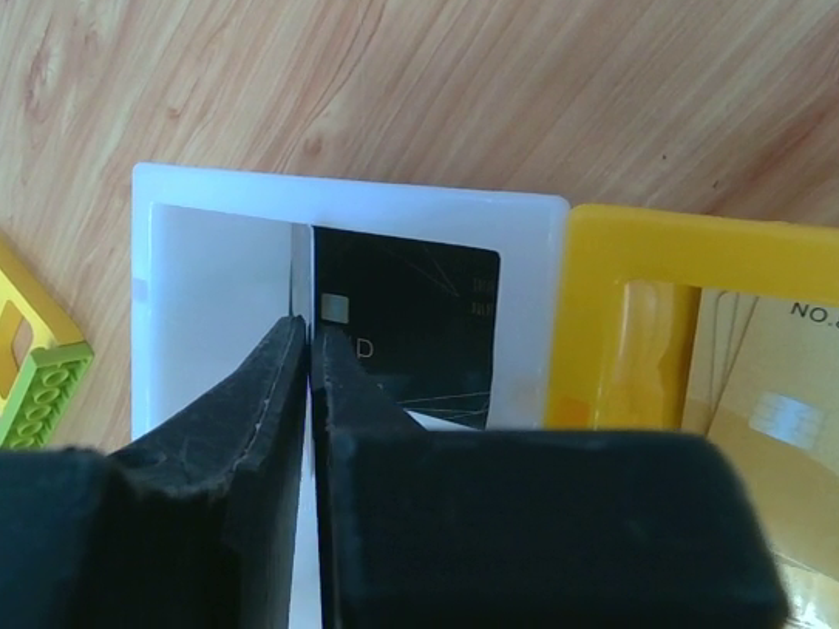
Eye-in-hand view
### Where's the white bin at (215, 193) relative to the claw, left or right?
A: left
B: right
A

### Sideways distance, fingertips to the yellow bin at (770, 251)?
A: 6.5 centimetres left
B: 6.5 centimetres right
B

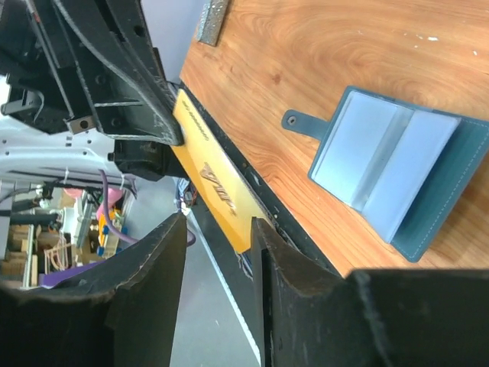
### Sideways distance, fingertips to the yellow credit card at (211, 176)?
0.5 centimetres left

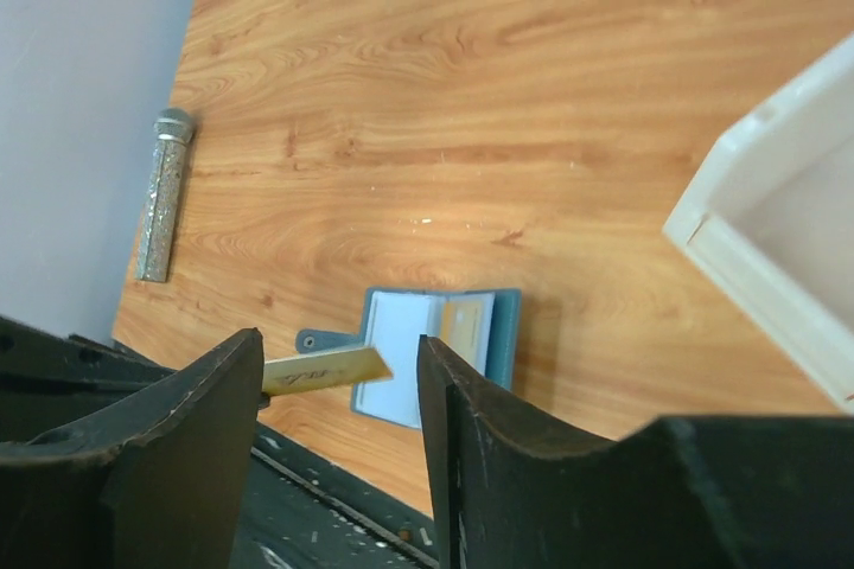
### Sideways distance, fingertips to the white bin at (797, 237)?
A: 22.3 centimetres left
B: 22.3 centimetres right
B

